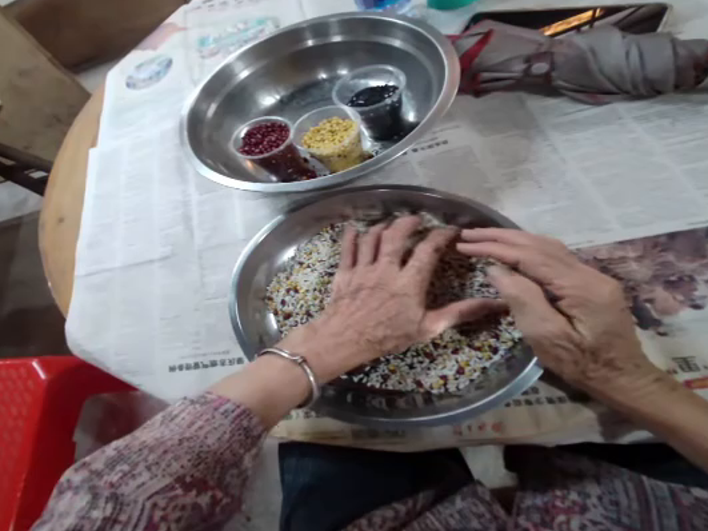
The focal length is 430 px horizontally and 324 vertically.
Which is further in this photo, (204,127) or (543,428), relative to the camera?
(204,127)

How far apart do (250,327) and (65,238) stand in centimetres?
35.3

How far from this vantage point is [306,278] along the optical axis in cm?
39.7

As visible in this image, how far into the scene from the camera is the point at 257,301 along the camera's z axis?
0.382m

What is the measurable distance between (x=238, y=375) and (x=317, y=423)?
97 millimetres

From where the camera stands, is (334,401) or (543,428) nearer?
(543,428)

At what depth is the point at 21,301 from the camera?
4.080 ft

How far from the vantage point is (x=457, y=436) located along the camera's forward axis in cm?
34.6

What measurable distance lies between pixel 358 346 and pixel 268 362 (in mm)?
66

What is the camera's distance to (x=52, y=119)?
47.49 inches

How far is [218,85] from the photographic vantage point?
0.417 m

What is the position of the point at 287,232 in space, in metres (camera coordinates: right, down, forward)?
(-0.065, -0.042, 0.402)

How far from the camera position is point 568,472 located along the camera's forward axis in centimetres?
38.1

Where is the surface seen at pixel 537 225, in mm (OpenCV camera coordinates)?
(141, -46, 388)

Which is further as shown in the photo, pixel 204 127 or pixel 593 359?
pixel 204 127

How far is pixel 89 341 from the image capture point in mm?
435

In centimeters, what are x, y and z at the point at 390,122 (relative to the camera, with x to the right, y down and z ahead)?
(3.2, -18.6, 41.9)

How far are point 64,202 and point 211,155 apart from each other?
0.936 ft

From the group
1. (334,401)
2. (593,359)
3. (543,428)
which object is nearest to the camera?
(593,359)

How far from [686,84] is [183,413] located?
0.492 meters

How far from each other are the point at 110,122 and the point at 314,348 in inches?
22.04

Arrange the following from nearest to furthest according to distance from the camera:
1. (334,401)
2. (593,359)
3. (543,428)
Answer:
(593,359) < (543,428) < (334,401)

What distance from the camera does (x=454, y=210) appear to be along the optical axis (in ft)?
1.330
